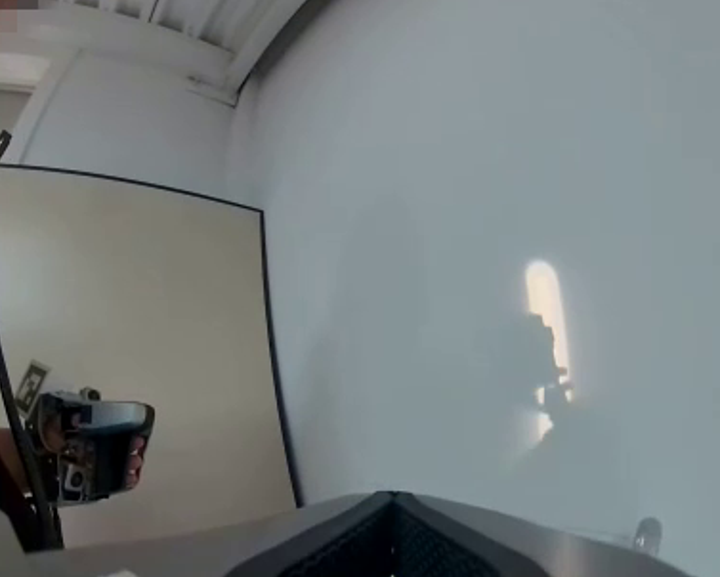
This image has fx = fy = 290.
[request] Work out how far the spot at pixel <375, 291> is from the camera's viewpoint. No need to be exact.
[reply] It's roughly 57 cm from the lens.
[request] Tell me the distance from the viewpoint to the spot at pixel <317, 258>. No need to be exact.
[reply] Roughly 74 cm from the viewpoint.
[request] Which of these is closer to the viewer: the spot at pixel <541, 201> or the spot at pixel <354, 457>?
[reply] That's the spot at pixel <541, 201>.
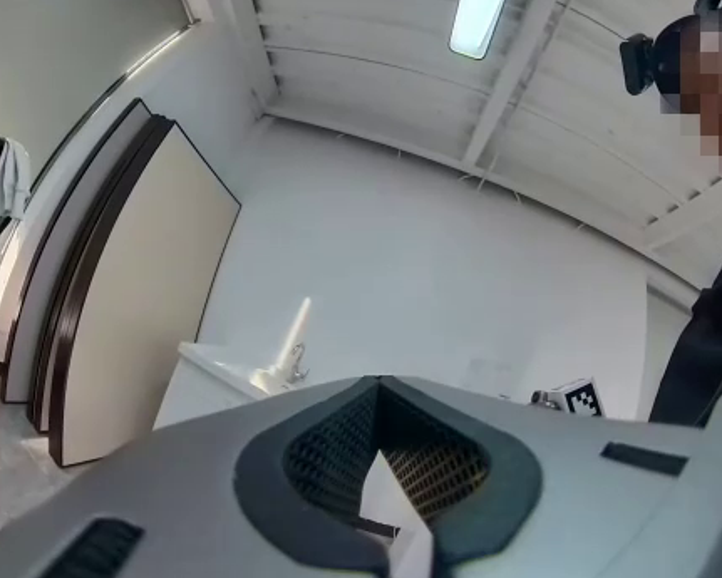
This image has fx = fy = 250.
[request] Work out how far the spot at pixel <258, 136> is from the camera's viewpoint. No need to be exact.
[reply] It's roughly 213 cm from the lens.
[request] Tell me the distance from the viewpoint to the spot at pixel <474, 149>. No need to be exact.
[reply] Roughly 161 cm from the viewpoint.
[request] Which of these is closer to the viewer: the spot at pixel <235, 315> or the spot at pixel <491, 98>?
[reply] That's the spot at pixel <491, 98>.
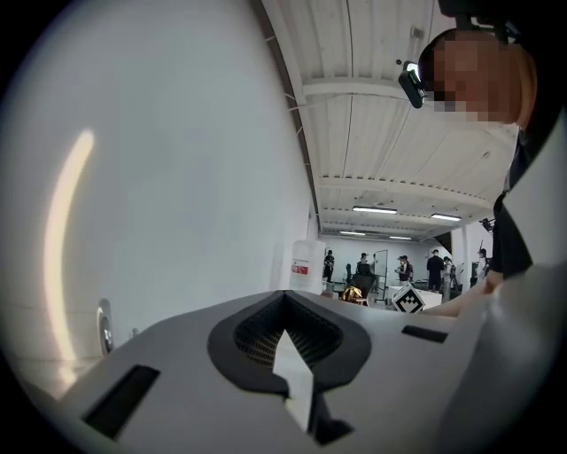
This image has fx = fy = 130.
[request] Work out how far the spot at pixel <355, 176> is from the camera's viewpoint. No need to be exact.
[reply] It's roughly 260 cm from the lens.
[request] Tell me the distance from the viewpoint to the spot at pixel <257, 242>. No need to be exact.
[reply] Roughly 88 cm from the viewpoint.
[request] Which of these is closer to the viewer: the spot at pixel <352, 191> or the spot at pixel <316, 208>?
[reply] That's the spot at pixel <352, 191>.
